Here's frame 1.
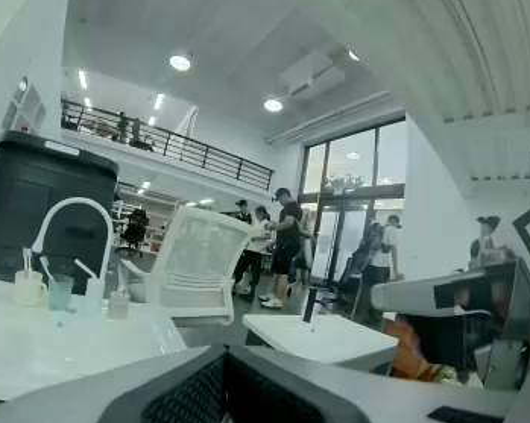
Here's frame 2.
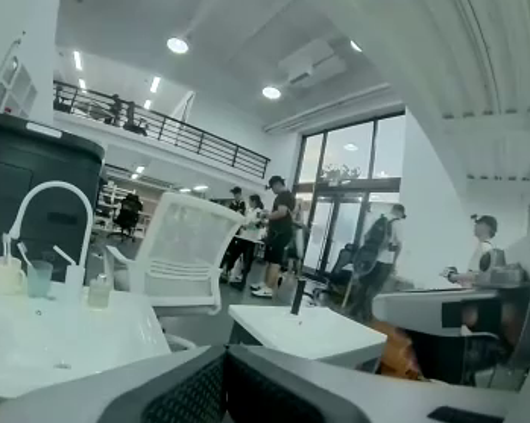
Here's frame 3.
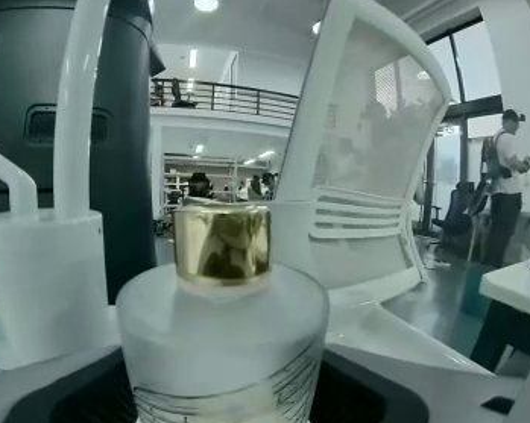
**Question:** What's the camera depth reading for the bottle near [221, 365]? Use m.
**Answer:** It's roughly 0.06 m from the lens.

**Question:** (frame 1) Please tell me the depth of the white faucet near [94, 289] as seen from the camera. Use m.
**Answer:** Close to 0.54 m.

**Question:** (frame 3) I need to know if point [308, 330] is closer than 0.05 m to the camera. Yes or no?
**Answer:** no

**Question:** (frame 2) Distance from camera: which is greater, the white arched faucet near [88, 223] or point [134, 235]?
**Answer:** Looks like point [134, 235].

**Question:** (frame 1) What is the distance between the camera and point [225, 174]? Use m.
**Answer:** Somewhere near 6.63 m.

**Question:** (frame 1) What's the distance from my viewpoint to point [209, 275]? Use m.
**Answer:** I'd estimate 1.06 m.

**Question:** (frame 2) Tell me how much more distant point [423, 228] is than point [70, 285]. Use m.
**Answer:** I'd say 3.58 m.

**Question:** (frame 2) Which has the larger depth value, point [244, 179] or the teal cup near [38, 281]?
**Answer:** Point [244, 179] is the more distant one.

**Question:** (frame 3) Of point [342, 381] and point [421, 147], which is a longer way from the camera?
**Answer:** I think point [421, 147].

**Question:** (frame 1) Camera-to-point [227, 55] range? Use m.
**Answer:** Close to 4.88 m.

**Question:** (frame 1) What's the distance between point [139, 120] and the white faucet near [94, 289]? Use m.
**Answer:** It's about 6.24 m.

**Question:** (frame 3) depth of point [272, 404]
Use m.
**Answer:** Depth: 0.06 m.

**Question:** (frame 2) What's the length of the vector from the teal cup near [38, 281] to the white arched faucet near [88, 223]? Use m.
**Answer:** roughly 0.24 m

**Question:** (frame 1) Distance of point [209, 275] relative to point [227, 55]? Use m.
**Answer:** That's roughly 5.60 m.

